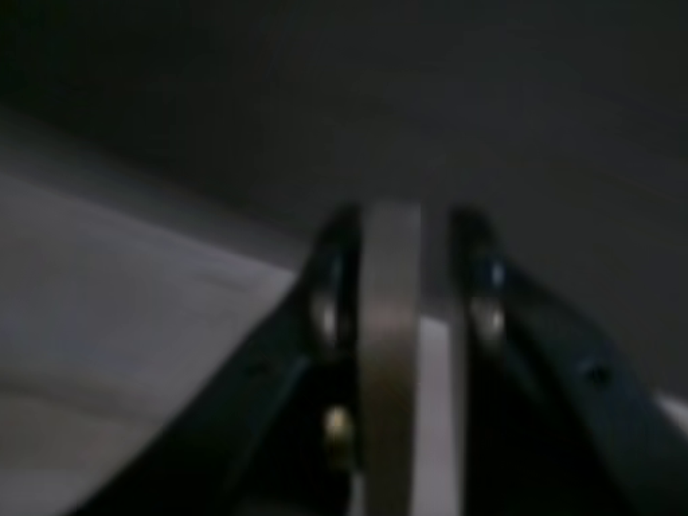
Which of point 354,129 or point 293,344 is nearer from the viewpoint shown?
point 293,344

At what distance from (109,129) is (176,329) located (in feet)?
0.203

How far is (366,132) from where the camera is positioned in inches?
9.06

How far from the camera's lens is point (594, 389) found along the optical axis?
0.070 meters

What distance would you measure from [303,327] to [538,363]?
0.090ft

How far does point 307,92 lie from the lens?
0.230m

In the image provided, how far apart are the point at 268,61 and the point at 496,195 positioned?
0.081 meters

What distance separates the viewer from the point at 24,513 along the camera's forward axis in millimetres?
219

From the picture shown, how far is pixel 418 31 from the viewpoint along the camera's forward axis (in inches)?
9.18

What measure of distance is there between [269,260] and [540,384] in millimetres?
157

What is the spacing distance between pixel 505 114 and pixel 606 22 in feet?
0.151

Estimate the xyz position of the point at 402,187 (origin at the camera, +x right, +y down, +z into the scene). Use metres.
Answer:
(0.019, -0.021, 0.229)

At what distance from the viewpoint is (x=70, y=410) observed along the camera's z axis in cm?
22.2

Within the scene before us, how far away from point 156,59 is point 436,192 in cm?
9.2

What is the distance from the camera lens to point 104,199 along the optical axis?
0.226 metres

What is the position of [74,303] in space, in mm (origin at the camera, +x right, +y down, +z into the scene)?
(-77, 14, 224)

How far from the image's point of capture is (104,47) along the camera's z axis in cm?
22.9

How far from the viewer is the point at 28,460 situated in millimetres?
220

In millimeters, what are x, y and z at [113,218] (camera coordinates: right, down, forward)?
(-66, -11, 226)

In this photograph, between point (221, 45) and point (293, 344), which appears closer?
point (293, 344)
